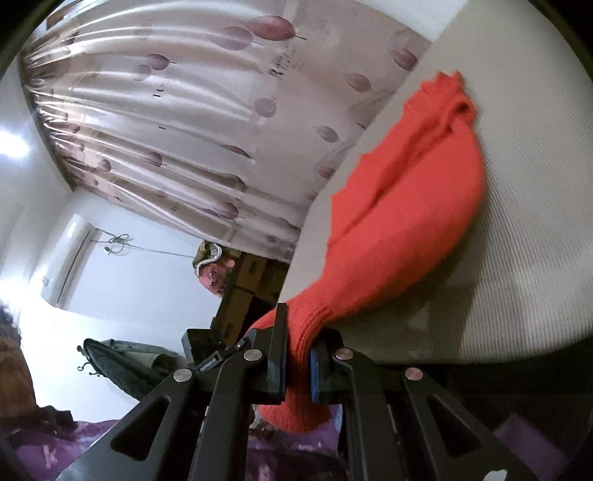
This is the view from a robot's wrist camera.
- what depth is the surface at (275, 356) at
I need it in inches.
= 3.0
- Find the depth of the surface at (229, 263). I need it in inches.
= 57.4
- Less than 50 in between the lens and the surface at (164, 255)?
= no
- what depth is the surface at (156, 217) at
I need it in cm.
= 138.4
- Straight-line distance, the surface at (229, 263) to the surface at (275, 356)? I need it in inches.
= 57.0
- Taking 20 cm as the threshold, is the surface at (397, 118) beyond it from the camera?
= yes
